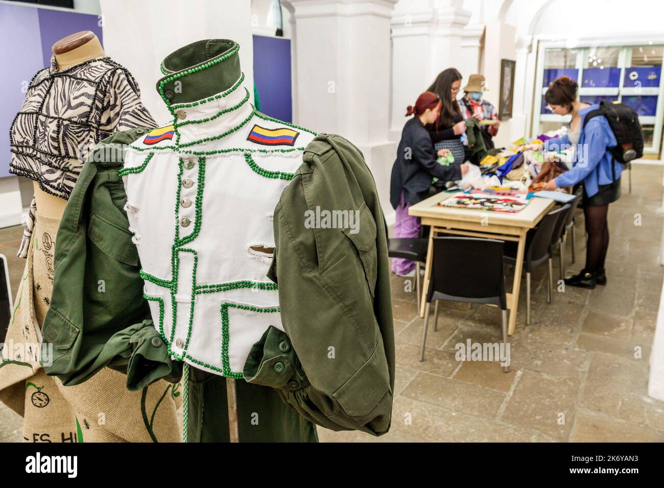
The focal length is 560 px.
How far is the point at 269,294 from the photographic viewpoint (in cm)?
106

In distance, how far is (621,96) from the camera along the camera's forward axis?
1217 cm

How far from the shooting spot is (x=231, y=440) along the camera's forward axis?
1.19 m

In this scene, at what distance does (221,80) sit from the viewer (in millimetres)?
1053

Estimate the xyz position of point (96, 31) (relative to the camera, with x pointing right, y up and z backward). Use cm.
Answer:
(-268, 242, -639)

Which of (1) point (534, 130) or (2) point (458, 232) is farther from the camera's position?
(1) point (534, 130)

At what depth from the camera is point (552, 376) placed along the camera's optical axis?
121 inches

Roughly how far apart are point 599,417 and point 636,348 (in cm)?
92

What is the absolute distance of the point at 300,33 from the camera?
5.52 m

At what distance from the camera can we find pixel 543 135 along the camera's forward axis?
4.98 m

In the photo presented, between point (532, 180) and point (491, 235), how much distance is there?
3.39 ft

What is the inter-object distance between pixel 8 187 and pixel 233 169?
6462 millimetres

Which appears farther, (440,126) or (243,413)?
(440,126)

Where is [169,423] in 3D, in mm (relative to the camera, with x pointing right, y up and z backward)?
(-470, -520, -1626)

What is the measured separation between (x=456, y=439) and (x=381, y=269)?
5.69ft

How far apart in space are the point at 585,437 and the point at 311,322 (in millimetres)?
2076

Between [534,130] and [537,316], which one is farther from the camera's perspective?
[534,130]

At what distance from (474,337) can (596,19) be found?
10793 mm

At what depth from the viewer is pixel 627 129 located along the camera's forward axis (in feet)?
13.0

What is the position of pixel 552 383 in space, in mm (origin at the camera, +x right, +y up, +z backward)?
(1177, -743, -2996)

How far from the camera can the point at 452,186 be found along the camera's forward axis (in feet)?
14.8
